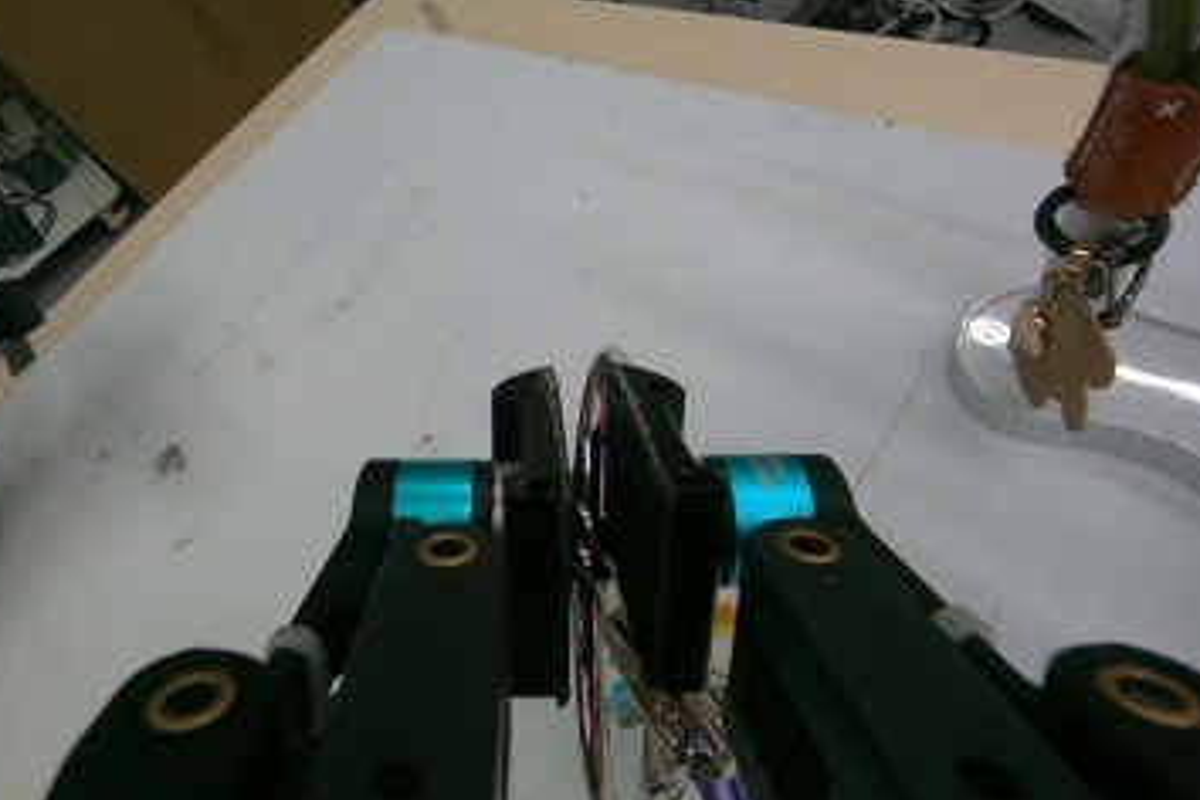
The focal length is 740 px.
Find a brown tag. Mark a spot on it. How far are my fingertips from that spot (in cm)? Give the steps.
Where the fingertips would meet: at (563, 445), depth ≈ 11.2 cm
Brown tag: at (1140, 157), depth ≈ 15.6 cm
Forward = object depth − fingertip depth = 15.6 − 11.2 = 4.4 cm
Right of the fingertips ≈ 12.7 cm
Down from the fingertips ≈ -5.9 cm
Distance = √(forward² + right² + down²) = √(4.4² + 12.7² + (-5.9)²) = 14.7 cm
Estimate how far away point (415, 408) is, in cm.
35.6
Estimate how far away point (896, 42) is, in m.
0.368
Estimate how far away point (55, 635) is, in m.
0.365
